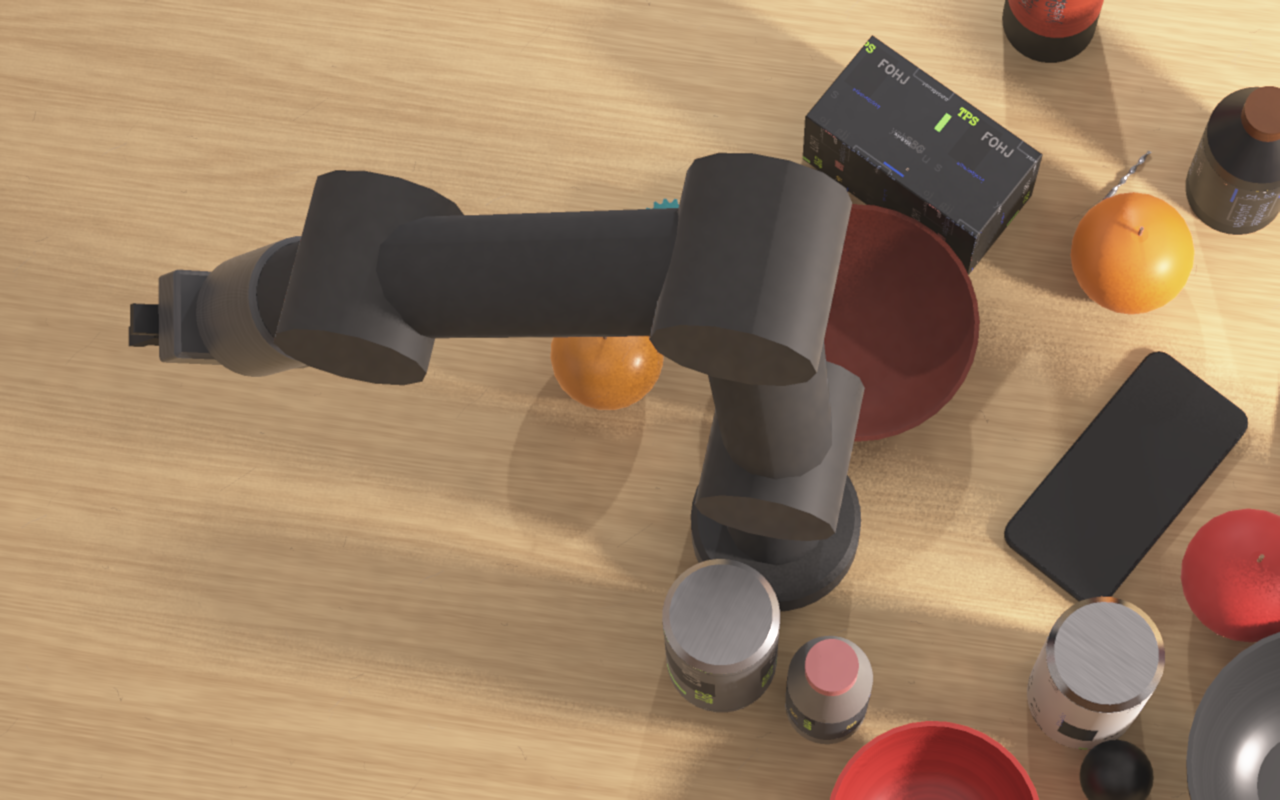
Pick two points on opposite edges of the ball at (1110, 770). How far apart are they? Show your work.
Real span ≈ 4.1 cm
Edges: (1080, 770), (1152, 770)
Apparent span = 1152 − 1080 = 72 px
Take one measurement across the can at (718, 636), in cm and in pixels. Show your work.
Real span ≈ 6.4 cm
Edges: (664, 636), (778, 636)
Apparent span = 778 − 664 = 114 px
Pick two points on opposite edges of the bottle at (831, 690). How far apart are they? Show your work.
Real span ≈ 4.8 cm
Edges: (787, 681), (869, 698)
Apparent span = √((869 − 787)² + (698 − 681)²) = 84 px
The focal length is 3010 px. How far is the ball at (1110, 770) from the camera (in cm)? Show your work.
Distance from the camera = focal length × real span / apparent span = 3010 × 4.1 / 72 = 171.4 cm
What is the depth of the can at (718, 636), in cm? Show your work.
Distance from the camera = focal length × real span / apparent span = 3010 × 6.4 / 114 = 169.0 cm
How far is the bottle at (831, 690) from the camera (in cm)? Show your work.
Distance from the camera = focal length × real span / apparent span = 3010 × 4.8 / 84 = 172.0 cm
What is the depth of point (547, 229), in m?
1.41
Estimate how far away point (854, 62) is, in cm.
183.3
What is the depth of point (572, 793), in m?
1.78
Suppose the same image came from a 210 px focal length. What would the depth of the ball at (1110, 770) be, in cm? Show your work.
Distance from the camera = focal length × real span / apparent span = 210 × 4.1 / 72 = 12.0 cm
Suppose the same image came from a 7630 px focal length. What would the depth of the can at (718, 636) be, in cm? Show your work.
Distance from the camera = focal length × real span / apparent span = 7630 × 6.4 / 114 = 428.4 cm
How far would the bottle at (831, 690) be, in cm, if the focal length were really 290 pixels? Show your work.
Distance from the camera = focal length × real span / apparent span = 290 × 4.8 / 84 = 16.6 cm
